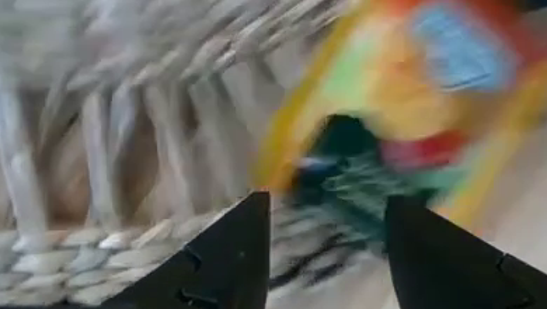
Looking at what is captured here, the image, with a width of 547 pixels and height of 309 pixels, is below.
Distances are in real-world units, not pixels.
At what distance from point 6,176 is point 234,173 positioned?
0.051 m

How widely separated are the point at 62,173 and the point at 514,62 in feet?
0.384

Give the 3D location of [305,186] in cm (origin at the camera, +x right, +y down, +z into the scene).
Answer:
(0.8, 0.8, 11.9)

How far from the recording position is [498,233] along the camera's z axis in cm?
15.1

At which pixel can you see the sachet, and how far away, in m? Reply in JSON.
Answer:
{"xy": [418, 93], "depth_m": 0.115}

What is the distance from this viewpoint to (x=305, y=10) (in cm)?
11.2

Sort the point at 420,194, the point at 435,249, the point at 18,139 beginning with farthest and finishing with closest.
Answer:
the point at 420,194
the point at 18,139
the point at 435,249

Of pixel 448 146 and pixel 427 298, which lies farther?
pixel 448 146

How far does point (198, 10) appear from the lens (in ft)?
0.348

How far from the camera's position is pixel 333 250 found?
0.432 ft

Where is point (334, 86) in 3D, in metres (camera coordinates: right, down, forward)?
(0.015, -0.017, 0.113)

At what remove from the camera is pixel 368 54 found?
0.111 metres

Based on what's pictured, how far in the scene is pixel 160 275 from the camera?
2.63 inches

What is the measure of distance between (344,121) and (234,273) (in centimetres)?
5.9

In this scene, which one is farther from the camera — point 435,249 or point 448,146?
point 448,146

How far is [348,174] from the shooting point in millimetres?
119

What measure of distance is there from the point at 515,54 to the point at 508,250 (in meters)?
0.072

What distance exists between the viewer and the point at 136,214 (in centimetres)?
11.1
